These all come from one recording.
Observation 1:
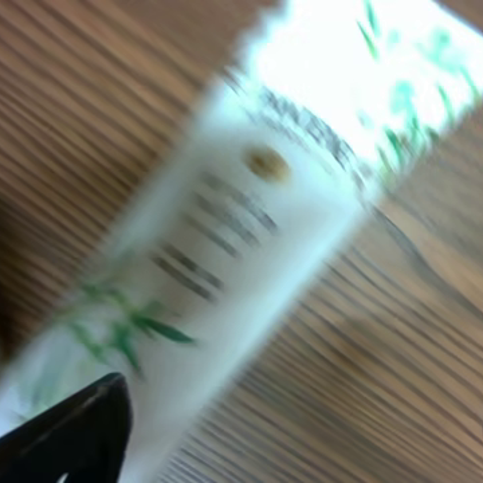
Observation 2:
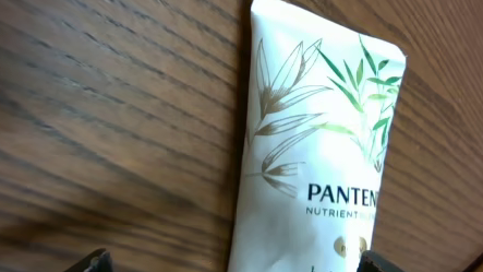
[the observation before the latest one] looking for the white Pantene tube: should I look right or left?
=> Right.
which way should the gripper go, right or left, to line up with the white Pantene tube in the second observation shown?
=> Right.
